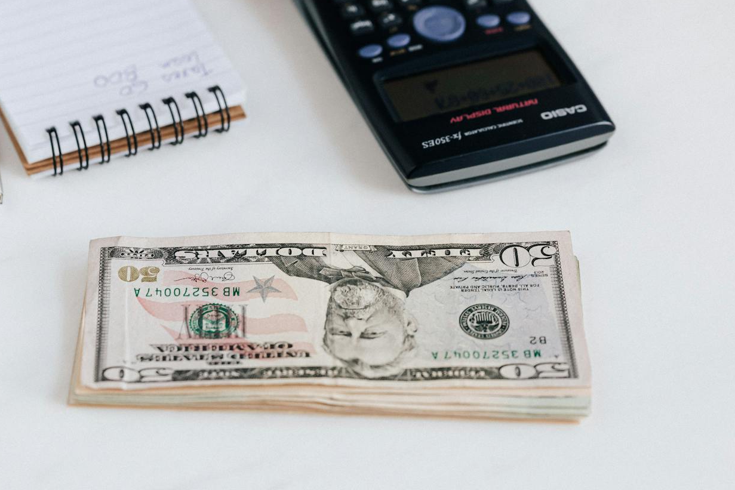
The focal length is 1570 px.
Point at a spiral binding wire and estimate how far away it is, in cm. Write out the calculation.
Location: (131, 128)
Opposite edges: (53, 151), (230, 108)
Apparent size = √((230 − 53)² + (151 − 108)²) = 182 px
Physical size ≈ 6.4 cm
Depth = focal length × physical size / apparent size = 1570 × 6.4 / 182 = 55.2 cm
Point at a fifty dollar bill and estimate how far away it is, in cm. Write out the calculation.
Location: (336, 324)
Opposite edges: (84, 320), (580, 329)
Apparent size = √((580 − 84)² + (329 − 320)²) = 496 px
Physical size ≈ 15.7 cm
Depth = focal length × physical size / apparent size = 1570 × 15.7 / 496 = 49.7 cm
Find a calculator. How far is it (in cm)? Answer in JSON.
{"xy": [435, 37], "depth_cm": 57.6}
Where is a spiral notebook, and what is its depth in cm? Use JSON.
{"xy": [89, 45], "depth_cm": 58.0}
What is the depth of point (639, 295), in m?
0.51
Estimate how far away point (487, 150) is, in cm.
53.6
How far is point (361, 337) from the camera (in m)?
0.49
